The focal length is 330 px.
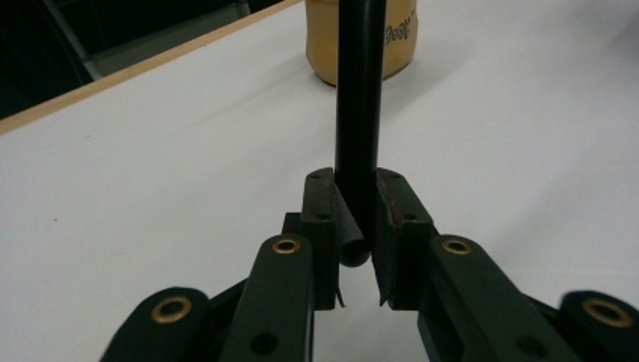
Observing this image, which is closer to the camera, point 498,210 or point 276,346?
point 276,346

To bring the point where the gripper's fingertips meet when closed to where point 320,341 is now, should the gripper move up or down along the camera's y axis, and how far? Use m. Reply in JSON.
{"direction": "down", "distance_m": 0.050}

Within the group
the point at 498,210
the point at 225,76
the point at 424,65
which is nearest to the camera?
the point at 498,210

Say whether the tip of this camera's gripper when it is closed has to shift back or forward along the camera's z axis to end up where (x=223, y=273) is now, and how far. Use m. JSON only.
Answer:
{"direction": "forward", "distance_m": 0.030}

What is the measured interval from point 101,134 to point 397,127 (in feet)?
0.716

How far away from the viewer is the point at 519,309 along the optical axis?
53 mm

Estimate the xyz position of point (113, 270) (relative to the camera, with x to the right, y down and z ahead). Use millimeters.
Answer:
(-97, 42, 153)

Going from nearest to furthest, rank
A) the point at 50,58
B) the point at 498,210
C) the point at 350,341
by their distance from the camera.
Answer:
the point at 350,341 < the point at 498,210 < the point at 50,58

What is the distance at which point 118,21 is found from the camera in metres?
1.358

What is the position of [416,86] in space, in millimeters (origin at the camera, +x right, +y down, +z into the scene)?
(68, -67, 232)

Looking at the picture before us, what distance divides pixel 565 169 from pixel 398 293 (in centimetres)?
13.5

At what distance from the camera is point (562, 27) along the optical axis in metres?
0.261

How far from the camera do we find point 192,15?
4.956 feet

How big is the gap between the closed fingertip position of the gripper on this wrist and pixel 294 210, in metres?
0.056

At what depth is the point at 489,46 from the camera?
25.8 centimetres

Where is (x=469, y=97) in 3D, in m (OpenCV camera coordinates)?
(0.098, -0.055, 0.213)

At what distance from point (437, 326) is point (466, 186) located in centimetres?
10.7

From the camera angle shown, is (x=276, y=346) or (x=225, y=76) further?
(x=225, y=76)

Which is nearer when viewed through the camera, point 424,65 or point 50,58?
point 424,65

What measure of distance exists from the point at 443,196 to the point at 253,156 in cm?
11.2

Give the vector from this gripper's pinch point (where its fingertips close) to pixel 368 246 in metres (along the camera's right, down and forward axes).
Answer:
(0.004, 0.011, -0.019)

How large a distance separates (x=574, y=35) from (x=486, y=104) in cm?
12.1

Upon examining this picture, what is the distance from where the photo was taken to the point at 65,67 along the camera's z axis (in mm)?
1306

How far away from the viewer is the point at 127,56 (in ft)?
4.664

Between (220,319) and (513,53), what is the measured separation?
275 millimetres

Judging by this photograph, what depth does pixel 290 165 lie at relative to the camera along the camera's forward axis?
19.1 cm

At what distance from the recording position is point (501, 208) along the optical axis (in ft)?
0.485
